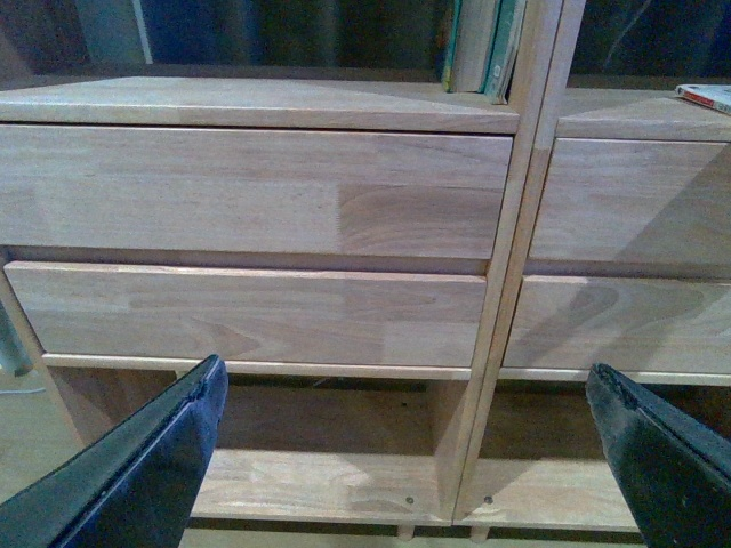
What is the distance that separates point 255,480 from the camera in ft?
2.642

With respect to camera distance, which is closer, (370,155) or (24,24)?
(370,155)

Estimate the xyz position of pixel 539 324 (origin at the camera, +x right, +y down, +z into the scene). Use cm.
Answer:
(20.4, 5.2, 53.1)

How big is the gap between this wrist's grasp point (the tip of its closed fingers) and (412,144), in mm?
353

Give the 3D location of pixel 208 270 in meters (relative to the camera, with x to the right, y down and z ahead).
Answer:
(-0.175, -0.012, 0.509)

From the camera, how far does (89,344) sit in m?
0.566

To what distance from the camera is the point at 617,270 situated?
1.623 ft

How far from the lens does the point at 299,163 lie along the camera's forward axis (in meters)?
0.433

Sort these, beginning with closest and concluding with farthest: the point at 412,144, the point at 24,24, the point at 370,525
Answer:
the point at 412,144
the point at 24,24
the point at 370,525

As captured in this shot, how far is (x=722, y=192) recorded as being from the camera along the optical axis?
1.431ft

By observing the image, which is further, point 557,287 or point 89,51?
point 89,51

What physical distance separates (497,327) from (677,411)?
0.461m

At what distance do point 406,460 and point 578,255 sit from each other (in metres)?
0.534

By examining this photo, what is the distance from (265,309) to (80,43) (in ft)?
1.634

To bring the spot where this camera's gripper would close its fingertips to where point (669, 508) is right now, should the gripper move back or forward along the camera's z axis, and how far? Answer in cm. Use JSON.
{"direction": "back", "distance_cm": 2.4}

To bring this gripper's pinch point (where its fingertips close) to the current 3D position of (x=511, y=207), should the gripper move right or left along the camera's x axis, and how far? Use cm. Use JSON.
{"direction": "right", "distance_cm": 13.5}

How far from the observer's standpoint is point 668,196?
1.444 ft

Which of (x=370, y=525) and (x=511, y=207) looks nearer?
(x=511, y=207)

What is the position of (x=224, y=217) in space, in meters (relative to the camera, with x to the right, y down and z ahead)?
(-0.144, -0.065, 0.467)

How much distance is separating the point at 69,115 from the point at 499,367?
1.755 ft

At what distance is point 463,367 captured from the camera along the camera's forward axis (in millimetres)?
570

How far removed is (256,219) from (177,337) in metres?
0.197

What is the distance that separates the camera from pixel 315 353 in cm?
56.1

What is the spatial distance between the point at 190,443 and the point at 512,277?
456 millimetres

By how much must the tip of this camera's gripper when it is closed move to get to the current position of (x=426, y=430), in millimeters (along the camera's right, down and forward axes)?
(113, 277, 802)

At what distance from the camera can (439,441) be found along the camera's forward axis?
31.37 inches

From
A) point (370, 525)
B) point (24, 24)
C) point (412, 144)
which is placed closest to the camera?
point (412, 144)
